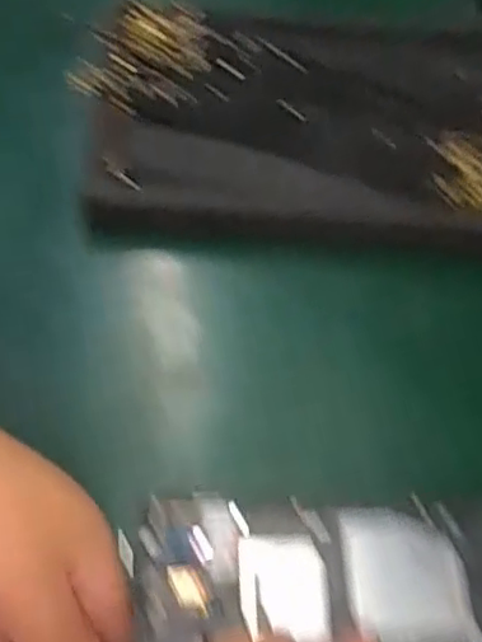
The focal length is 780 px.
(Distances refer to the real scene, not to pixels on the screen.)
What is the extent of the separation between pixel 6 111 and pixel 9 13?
9.2cm

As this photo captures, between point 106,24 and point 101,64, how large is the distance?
3.7 cm

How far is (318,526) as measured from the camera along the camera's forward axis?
0.293 meters

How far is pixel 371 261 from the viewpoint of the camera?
1.291ft

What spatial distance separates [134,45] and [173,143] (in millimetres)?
67

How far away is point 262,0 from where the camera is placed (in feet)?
1.613

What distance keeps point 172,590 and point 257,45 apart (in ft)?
0.982

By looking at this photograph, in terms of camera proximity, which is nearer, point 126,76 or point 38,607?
point 38,607

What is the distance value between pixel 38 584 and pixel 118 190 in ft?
0.675

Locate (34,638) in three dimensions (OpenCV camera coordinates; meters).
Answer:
(-0.067, 0.103, 0.252)

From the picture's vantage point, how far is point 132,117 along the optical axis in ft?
1.361

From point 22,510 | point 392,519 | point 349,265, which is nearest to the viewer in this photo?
point 22,510

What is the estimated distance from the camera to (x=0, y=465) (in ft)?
0.848

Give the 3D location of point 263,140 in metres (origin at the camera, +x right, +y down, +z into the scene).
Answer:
(0.012, -0.096, 0.417)

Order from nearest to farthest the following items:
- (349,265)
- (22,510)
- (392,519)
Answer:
(22,510)
(392,519)
(349,265)

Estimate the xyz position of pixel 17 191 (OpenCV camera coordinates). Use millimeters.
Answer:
(-111, -64, 386)

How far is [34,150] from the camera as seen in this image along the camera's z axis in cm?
39.3

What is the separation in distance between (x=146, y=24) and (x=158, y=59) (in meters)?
0.022

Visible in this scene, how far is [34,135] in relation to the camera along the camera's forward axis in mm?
397

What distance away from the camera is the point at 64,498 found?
266 mm

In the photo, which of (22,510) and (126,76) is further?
(126,76)

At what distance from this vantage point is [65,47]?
430 millimetres
